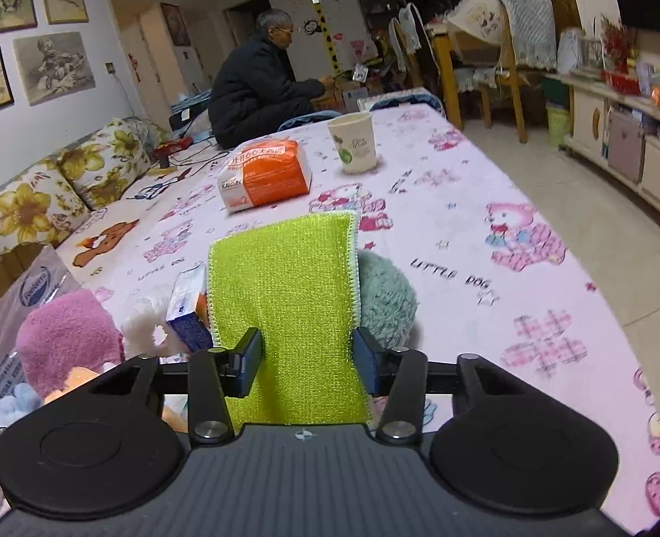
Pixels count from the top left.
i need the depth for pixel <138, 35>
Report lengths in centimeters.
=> Around 199.6 cm.
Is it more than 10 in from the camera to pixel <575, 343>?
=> No
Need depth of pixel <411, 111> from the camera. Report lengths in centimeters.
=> The camera is 73.8 cm from pixel <411, 111>.
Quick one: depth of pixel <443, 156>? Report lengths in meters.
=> It's about 0.454 m away.
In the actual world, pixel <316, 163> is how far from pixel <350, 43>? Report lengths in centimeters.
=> About 373.1 cm.
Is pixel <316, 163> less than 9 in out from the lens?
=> No
